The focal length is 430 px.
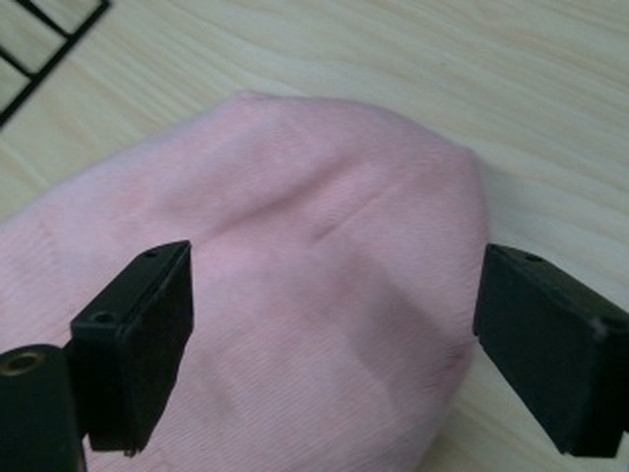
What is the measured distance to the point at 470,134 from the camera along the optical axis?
190mm

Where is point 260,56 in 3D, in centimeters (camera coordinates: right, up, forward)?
(-2.8, 9.3, 21.9)

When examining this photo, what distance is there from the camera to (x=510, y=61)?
19.5 centimetres

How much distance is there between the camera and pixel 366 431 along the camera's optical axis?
0.505 feet

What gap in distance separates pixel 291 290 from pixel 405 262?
45 millimetres

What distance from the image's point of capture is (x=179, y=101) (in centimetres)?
22.1

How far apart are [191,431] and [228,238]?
8.0 cm

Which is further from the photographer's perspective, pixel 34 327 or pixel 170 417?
pixel 34 327

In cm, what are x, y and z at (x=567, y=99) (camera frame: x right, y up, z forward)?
(10.7, 5.8, 18.7)

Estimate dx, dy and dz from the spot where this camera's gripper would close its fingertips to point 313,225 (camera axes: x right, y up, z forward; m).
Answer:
(-0.003, 0.011, 0.059)

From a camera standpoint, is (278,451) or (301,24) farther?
(301,24)

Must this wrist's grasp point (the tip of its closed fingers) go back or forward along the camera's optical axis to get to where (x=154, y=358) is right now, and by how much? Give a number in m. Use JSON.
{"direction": "back", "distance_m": 0.038}

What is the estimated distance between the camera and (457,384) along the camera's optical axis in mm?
157

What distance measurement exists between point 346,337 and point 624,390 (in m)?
0.102

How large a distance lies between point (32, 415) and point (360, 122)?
0.141 metres

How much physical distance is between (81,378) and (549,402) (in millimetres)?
79

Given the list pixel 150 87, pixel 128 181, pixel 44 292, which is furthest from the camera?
pixel 150 87

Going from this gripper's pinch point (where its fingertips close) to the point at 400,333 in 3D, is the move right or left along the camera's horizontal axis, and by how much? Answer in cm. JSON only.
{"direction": "right", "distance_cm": 2.9}

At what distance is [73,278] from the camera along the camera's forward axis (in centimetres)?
19.5

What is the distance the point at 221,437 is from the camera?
0.167 m

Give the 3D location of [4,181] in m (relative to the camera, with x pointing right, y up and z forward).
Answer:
(-0.173, 0.030, 0.229)

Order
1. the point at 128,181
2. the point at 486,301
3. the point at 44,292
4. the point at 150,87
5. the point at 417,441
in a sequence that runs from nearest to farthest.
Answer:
the point at 486,301
the point at 417,441
the point at 128,181
the point at 44,292
the point at 150,87

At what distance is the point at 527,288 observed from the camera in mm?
83

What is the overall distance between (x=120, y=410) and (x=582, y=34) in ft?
0.747

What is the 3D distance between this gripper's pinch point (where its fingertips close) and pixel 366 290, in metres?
0.057

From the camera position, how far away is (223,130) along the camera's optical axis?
171 millimetres

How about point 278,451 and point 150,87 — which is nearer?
point 278,451
